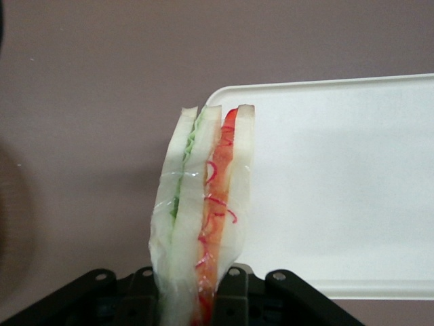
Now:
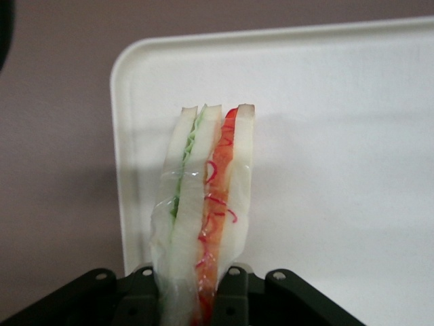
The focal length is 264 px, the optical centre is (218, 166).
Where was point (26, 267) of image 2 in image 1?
[138, 234]
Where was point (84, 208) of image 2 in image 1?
hidden
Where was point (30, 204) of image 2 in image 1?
[142, 192]
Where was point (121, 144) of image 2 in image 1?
hidden
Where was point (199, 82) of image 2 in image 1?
[259, 112]
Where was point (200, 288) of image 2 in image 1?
moved
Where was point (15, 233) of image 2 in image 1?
[131, 212]
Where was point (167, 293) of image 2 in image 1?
on the gripper
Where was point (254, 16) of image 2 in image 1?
[295, 70]
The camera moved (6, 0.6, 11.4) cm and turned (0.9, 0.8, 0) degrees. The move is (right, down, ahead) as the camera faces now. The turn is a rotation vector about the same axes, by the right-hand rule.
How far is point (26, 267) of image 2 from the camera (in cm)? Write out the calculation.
Same point in image 1: (138, 234)
Lens distortion: small
Corrected for the turn = (138, 234) rotated by (-0.9, -0.8, 0) degrees = (134, 239)
Parallax in x = 134 − 26 = 108 px
Pixels from centre = 134 − 218 = -84 px
Depth = (focal length × move right − pixels from centre × move ahead) / parallax = (264 × 6 − (-84) × 11.4) / 108 = (1584 − (-957.6)) / 108 = 2541.6 / 108 = 23.5 cm
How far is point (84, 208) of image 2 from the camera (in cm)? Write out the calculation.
Same point in image 1: hidden, so can't triangulate
Estimated depth ≈ 22.7 cm
